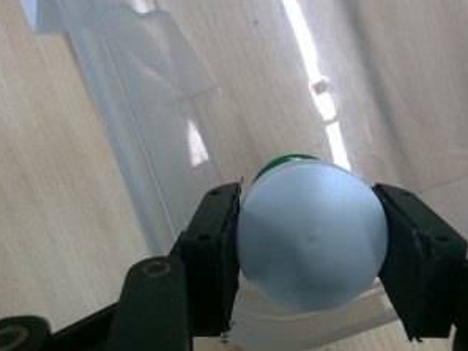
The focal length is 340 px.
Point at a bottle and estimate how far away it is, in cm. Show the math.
Pixel: (309, 236)
Opposite edges: (312, 159), (312, 310)
Span in pixels = 310 - 159 = 151 px
Real span ≈ 3.7 cm
Distance from the camera = focal length × real span / span in pixels = 340 × 3.7 / 151 = 8.3 cm
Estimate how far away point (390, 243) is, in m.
0.09
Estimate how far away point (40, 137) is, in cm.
18.5
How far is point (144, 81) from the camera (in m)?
0.18
